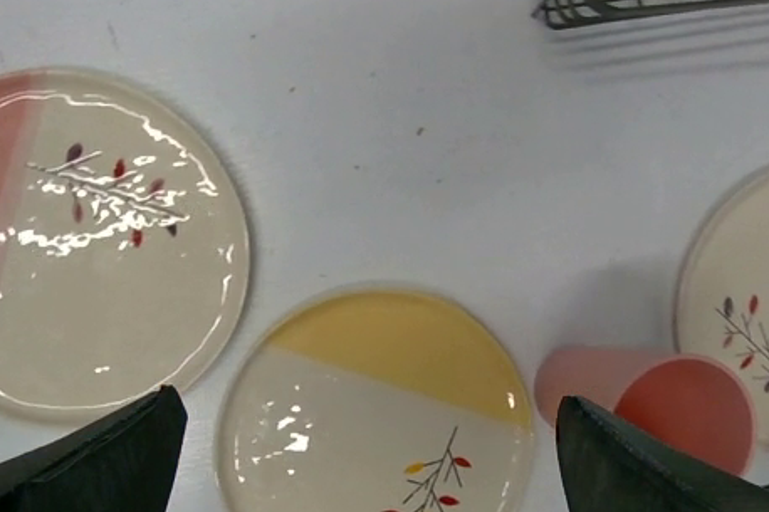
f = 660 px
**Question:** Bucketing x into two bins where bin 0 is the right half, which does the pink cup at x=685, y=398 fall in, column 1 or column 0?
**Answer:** column 0

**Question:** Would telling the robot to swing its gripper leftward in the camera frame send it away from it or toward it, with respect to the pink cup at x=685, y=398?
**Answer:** away from it

